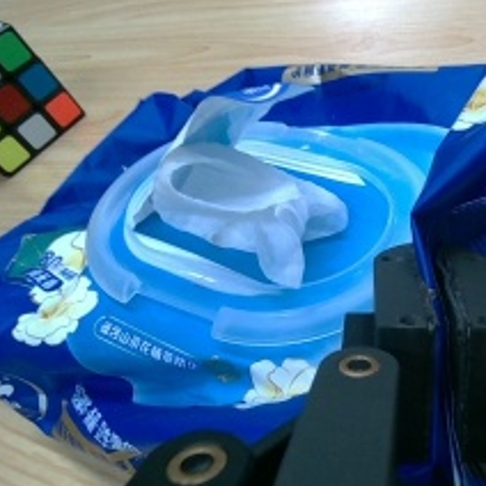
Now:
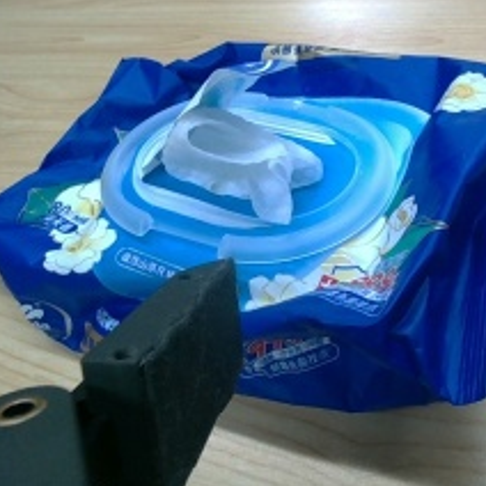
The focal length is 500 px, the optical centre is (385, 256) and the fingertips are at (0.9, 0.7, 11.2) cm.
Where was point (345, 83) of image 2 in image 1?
[374, 106]
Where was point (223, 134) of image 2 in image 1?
[224, 174]
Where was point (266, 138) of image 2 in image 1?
[277, 178]
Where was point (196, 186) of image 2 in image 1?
[195, 237]
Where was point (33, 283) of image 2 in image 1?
[0, 353]
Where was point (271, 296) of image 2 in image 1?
[278, 387]
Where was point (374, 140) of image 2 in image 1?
[410, 179]
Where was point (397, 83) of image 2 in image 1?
[435, 102]
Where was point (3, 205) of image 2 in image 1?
out of view
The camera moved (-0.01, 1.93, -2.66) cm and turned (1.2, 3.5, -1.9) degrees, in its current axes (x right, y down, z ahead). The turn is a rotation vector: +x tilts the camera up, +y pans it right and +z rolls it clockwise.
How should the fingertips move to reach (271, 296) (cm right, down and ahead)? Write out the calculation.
Same point in image 1: (278, 387)
Lens distortion: small
Corrected for the turn = (278, 387) rotated by (-1.2, -3.5, 1.9) degrees = (240, 396)
Parallax in y = 396 − 296 = 100 px
Pixels from centre = 396 − 256 = 140 px
Depth = (focal length × move down − pixels from centre × move ahead) / parallax = (500 × 1.93 − 140 × (-2.66)) / 100 = (965 − (-372.4)) / 100 = 1337.4 / 100 = 13.4 cm
Right of the camera = (x − centre x) × depth / focal length = (271 − 385) × 13.4 / 500 = -3.1 cm
Down from the camera = (y − centre y) × depth / focal length = (296 − 256) × 13.4 / 500 = 1.1 cm
From the fingertips = (right, down, depth) − fingertips = (-3.1, 1.1, 13.4) − (0.9, 0.7, 11.2) = (-4.0, 0.4, 2.2) cm
If I closed now, would that point be between the fingertips? no
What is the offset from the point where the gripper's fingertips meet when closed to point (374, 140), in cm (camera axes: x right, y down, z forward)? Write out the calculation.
Same point in image 1: (410, 179)
Lens distortion: small
Corrected for the turn = (410, 179) rotated by (-1.2, -3.5, 1.9) degrees = (382, 190)
Parallax in y = 190 − 140 = 50 px
Pixels from centre = 190 − 256 = -66 px
Depth = (focal length × move down − pixels from centre × move ahead) / parallax = (500 × 1.93 − (-66) × (-2.66)) / 50 = (965 − 175.56) / 50 = 789.44 / 50 = 15.8 cm
Right of the camera = (x − centre x) × depth / focal length = (374 − 385) × 15.8 / 500 = -0.3 cm
Down from the camera = (y − centre y) × depth / focal length = (140 − 256) × 15.8 / 500 = -3.7 cm
From the fingertips = (right, down, depth) − fingertips = (-0.3, -3.7, 15.8) − (0.9, 0.7, 11.2) = (-1.2, -4.4, 4.6) cm
If I closed now, would that point be between the fingertips? no
